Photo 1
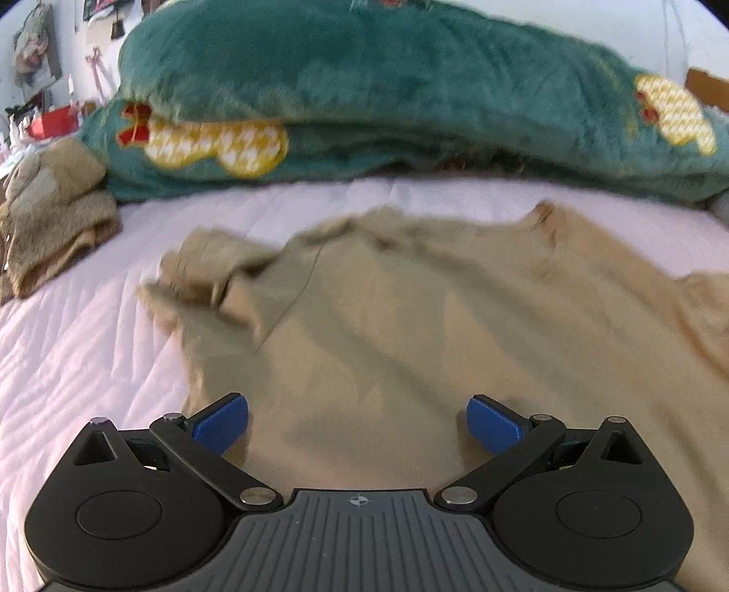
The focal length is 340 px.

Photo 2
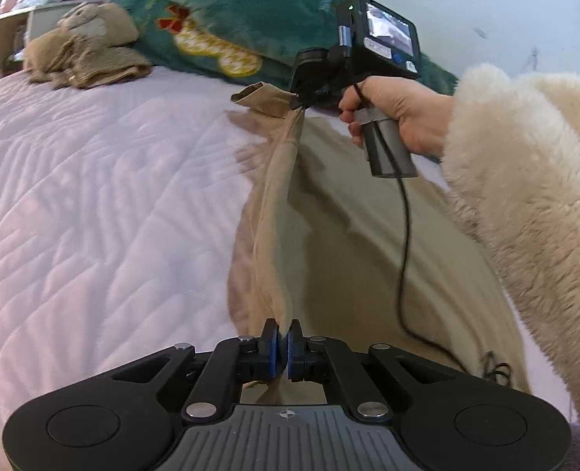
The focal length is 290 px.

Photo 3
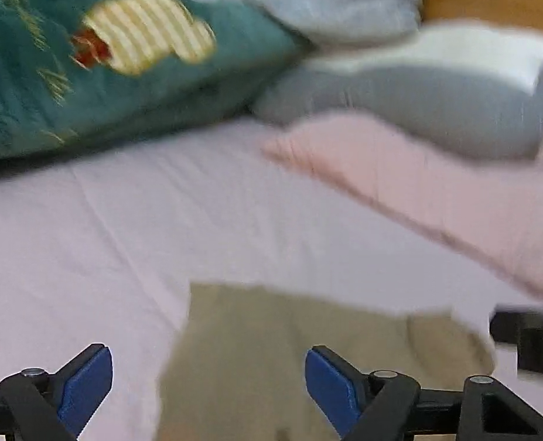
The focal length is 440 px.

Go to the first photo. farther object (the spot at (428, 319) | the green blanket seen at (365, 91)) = the green blanket seen at (365, 91)
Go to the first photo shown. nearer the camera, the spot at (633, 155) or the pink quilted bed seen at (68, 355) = the pink quilted bed seen at (68, 355)
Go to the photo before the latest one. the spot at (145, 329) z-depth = 166 mm
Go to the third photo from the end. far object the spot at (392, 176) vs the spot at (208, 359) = the spot at (392, 176)
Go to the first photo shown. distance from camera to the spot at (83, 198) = 391 mm
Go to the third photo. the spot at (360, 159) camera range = 655 mm
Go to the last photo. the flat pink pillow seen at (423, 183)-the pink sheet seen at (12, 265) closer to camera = the pink sheet
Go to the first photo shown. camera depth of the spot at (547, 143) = 401 mm
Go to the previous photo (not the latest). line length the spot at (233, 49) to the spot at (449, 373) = 730 mm
